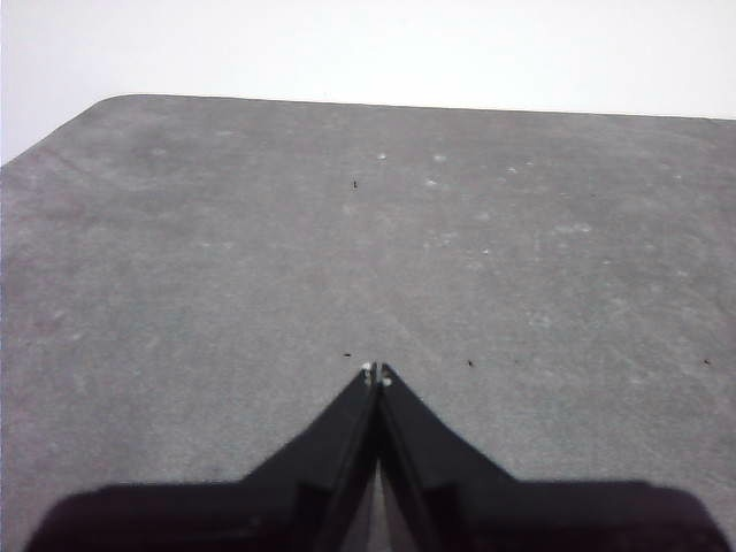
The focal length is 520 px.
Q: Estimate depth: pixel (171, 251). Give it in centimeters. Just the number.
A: 39.8
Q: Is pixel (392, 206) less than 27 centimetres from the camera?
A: no
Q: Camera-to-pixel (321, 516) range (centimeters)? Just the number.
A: 6.9
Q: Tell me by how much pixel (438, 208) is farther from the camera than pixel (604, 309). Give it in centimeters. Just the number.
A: 11.9
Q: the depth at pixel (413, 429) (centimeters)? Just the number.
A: 9.5
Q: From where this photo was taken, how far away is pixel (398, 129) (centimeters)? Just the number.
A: 66.9
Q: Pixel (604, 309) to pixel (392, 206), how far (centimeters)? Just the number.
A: 20.6
